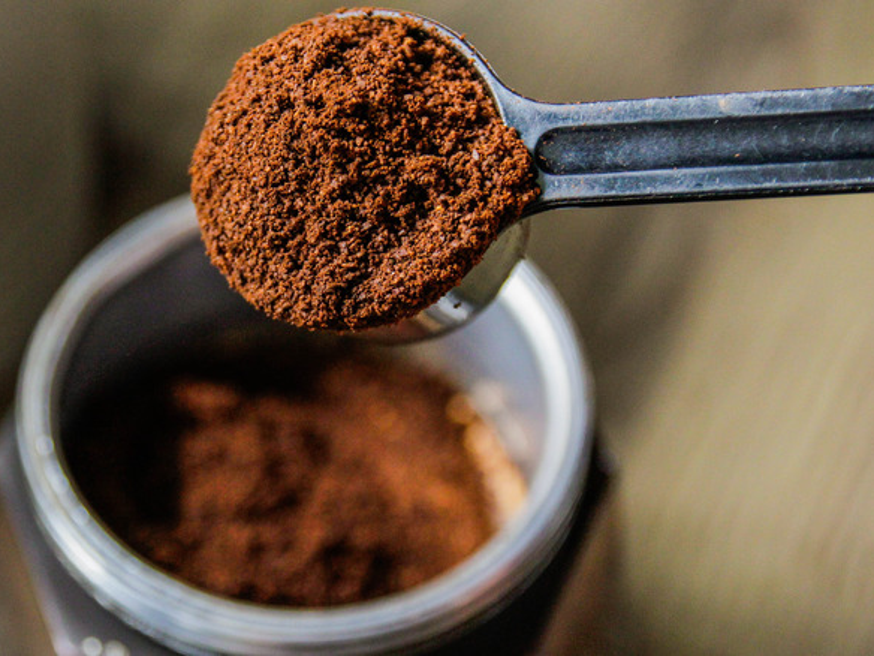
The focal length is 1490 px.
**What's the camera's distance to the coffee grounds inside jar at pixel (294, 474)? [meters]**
0.165 m

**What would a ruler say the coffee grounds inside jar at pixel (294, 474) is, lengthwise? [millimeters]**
50 mm

